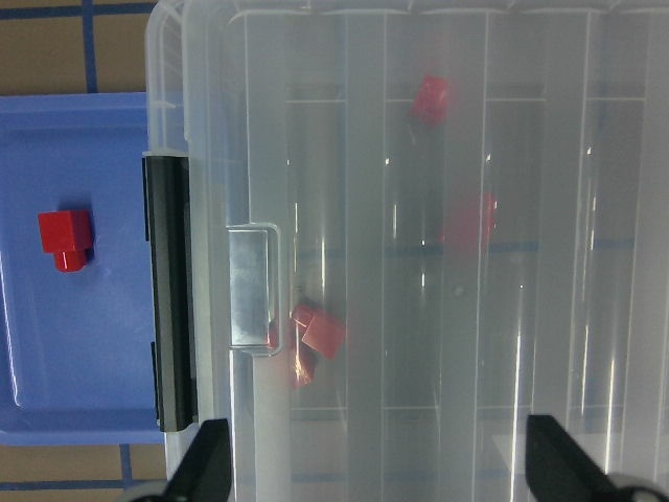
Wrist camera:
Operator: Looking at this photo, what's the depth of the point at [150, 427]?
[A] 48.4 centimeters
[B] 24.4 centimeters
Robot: A
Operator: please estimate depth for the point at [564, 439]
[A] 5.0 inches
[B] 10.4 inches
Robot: A
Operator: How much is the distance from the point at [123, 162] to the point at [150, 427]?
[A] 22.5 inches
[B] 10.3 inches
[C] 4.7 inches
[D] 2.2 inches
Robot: B
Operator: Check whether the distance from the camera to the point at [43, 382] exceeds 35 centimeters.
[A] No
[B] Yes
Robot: B
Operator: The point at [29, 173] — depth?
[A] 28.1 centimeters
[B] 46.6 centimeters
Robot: B
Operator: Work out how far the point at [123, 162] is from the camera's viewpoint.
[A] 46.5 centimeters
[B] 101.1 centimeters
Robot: A
